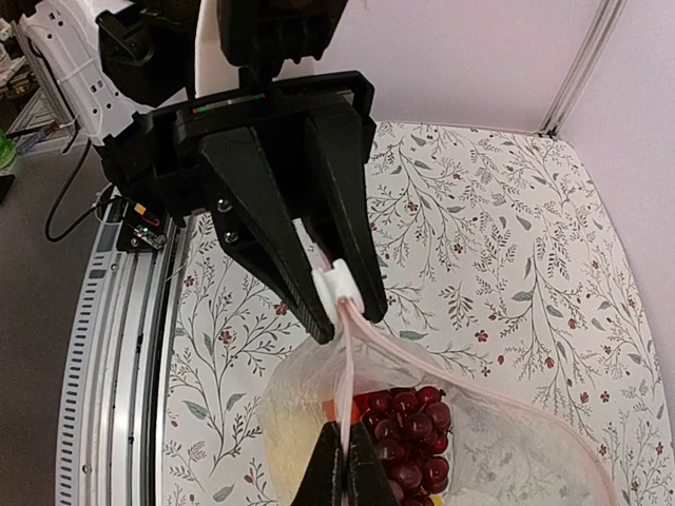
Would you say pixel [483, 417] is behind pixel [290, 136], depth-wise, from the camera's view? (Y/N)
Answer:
Y.
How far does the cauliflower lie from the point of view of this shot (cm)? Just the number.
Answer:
Cauliflower not found.
